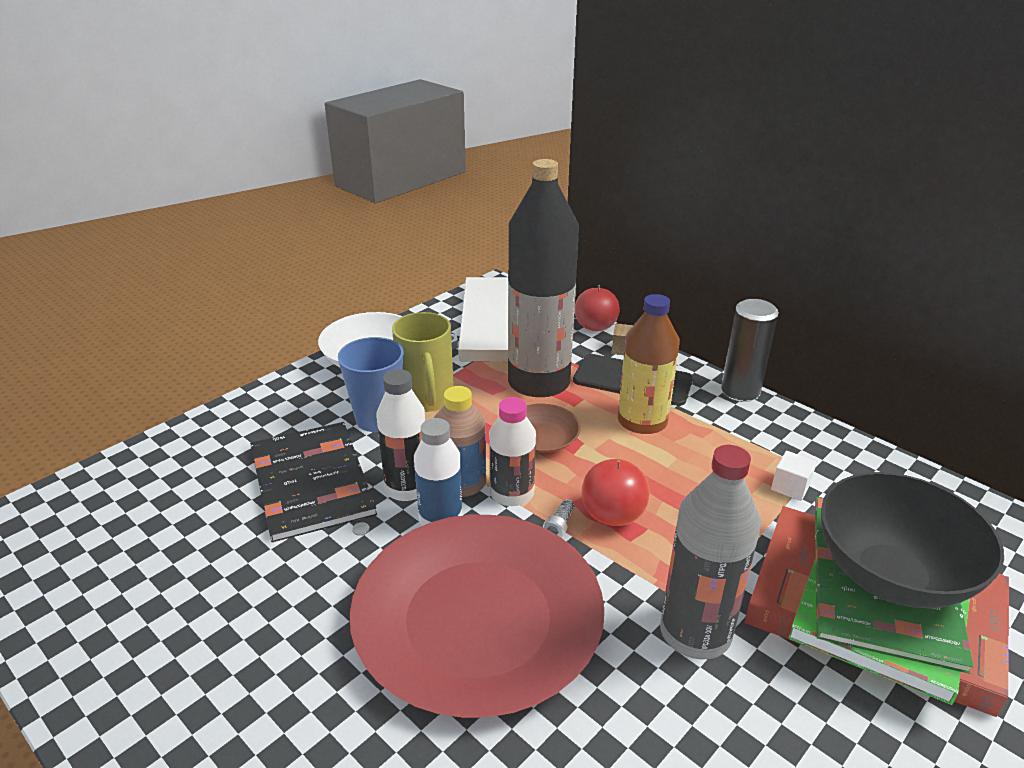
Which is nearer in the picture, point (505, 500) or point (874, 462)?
point (505, 500)

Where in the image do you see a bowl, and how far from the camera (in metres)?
(552,426), 1.042 metres

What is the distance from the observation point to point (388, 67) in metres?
3.81

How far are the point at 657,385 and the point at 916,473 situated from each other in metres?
0.33

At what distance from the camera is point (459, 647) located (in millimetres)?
762

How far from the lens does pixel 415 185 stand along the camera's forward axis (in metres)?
3.75

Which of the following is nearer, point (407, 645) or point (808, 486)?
point (407, 645)

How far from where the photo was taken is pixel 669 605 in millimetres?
750

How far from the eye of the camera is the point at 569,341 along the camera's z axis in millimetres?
1076

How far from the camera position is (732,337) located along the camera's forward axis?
1.06 metres

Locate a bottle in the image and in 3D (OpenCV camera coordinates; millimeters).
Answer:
(399, 434), at (-122, 55, 877)

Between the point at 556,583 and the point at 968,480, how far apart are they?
529 mm

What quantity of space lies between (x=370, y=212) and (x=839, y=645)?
312.6 centimetres

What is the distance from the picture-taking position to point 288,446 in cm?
99.5

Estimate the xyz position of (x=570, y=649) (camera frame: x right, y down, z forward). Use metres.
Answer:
(0.054, 0.246, 0.748)

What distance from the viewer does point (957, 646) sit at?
27.72 inches

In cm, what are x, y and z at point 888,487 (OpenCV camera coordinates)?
(37.7, 10.4, 80.8)

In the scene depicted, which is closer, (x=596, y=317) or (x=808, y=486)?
(x=808, y=486)

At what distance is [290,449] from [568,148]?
11.701ft
